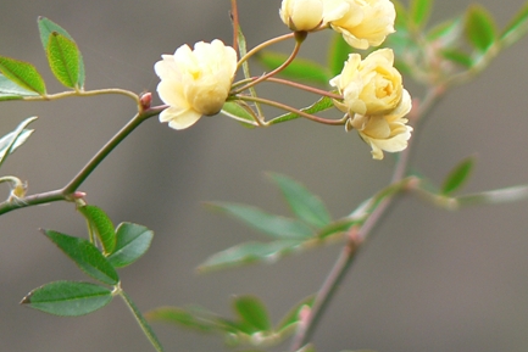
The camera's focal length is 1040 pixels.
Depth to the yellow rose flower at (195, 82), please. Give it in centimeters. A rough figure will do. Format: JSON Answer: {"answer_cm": 27}
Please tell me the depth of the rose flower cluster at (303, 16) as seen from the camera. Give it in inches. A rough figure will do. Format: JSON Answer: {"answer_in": 11}
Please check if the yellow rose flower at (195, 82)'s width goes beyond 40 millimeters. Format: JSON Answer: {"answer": false}
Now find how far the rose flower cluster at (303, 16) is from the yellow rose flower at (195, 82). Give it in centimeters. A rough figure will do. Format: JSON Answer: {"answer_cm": 4}
